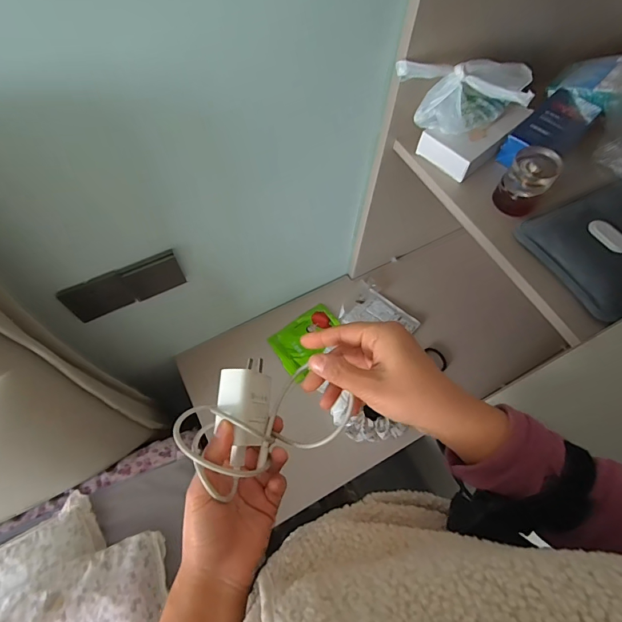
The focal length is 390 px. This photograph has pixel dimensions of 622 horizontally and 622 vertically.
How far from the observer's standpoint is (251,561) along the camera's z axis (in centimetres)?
30.2

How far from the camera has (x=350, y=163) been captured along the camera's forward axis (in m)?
0.729

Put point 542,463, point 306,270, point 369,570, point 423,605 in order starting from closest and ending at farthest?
point 423,605
point 369,570
point 542,463
point 306,270

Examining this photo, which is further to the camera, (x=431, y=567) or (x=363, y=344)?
(x=363, y=344)

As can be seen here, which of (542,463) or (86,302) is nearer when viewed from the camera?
(542,463)

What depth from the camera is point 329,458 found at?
0.979m

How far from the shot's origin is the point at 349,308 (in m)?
0.965

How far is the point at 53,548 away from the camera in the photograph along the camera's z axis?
642 mm

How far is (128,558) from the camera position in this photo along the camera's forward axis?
0.635m

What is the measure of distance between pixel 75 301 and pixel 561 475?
0.633m

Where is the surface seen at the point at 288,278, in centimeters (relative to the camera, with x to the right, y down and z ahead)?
(-5.4, -8.0, 95.5)

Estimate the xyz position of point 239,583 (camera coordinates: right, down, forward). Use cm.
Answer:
(-5.2, 20.1, 28.8)

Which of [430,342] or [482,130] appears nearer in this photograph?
[482,130]

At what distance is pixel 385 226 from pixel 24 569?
975 millimetres

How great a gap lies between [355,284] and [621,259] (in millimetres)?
567

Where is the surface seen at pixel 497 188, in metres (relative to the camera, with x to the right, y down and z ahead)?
(0.274, -0.180, 0.577)

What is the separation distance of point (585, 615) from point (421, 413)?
14.0cm

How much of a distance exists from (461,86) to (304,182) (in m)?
0.340

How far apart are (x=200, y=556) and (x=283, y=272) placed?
27.94 inches

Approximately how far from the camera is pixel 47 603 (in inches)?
23.33

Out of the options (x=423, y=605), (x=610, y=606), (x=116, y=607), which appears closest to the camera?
(x=610, y=606)

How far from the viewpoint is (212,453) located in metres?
0.300

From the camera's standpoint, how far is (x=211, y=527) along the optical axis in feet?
0.954
